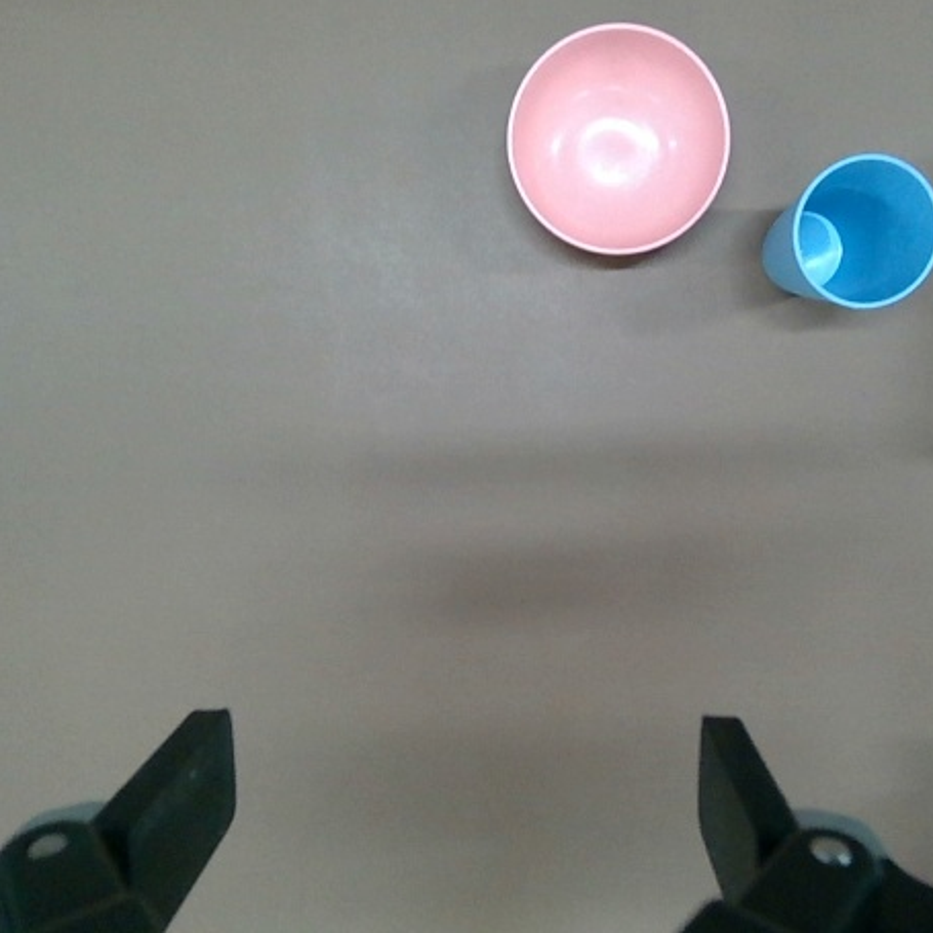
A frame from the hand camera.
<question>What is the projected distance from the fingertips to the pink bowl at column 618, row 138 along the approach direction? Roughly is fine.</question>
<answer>The forward offset of the pink bowl from the gripper's fingertips along the approach axis is 38cm.</answer>
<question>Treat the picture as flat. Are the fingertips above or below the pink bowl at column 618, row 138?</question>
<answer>The fingertips appear below the pink bowl at column 618, row 138 in the picture.</answer>
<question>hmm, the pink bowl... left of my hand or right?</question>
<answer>To center on the pink bowl, the arm must translate right.</answer>
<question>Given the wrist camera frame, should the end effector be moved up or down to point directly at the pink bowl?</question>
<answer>To point straight at the pink bowl, the robot's hand shifts in its camera picture up.</answer>
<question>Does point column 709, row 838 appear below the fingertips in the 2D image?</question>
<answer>Yes.</answer>
